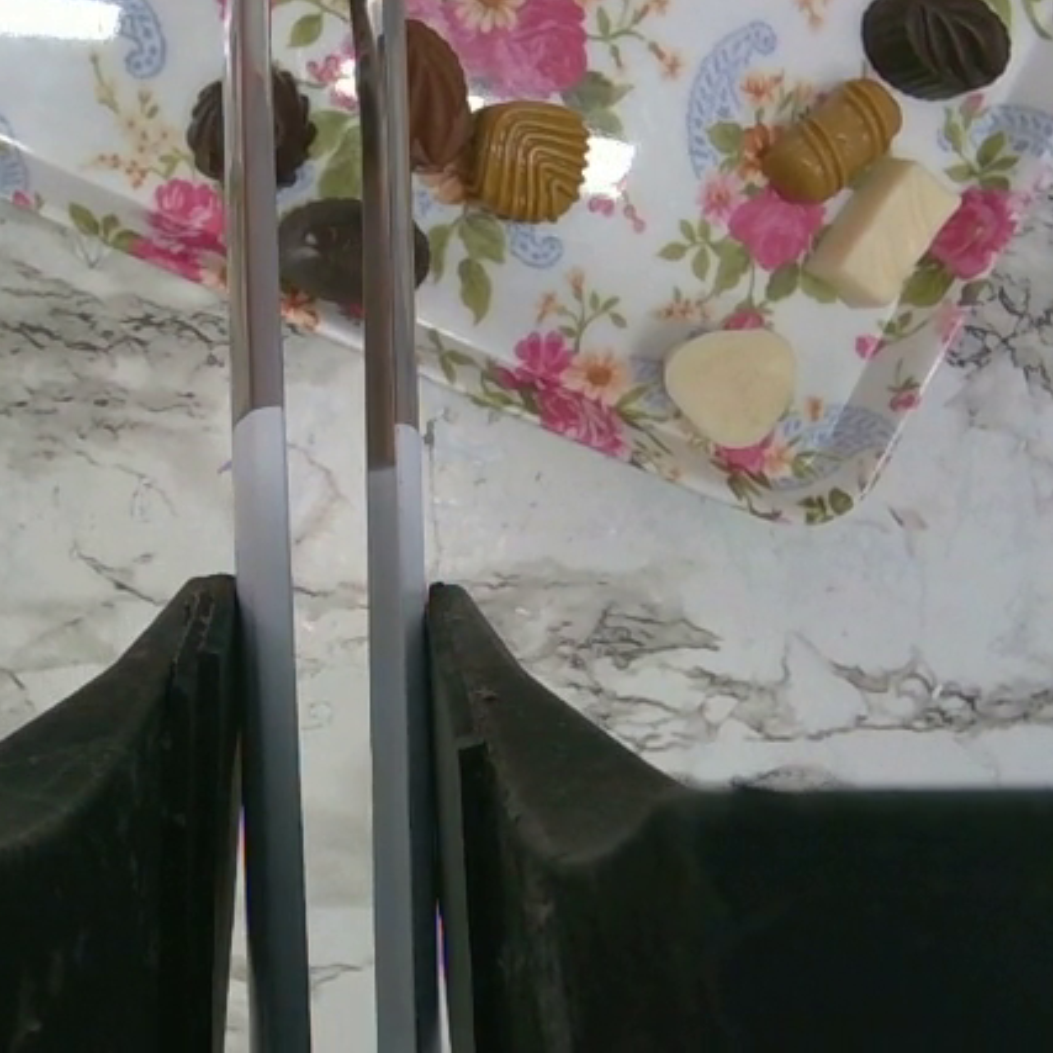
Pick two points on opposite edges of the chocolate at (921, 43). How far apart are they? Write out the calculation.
Actual size ≈ 3.4 cm
Opposite edges: (864, 43), (1009, 43)
Size in pixels = 1009 − 864 = 145 px
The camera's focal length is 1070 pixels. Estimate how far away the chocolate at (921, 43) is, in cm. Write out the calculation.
Depth = focal length × actual size / size in pixels = 1070 × 3.4 / 145 = 25.1 cm
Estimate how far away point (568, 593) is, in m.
0.304
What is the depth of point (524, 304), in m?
0.276
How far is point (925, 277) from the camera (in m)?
0.287
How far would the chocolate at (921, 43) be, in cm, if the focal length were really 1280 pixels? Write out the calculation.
Depth = focal length × actual size / size in pixels = 1280 × 3.4 / 145 = 30.0 cm
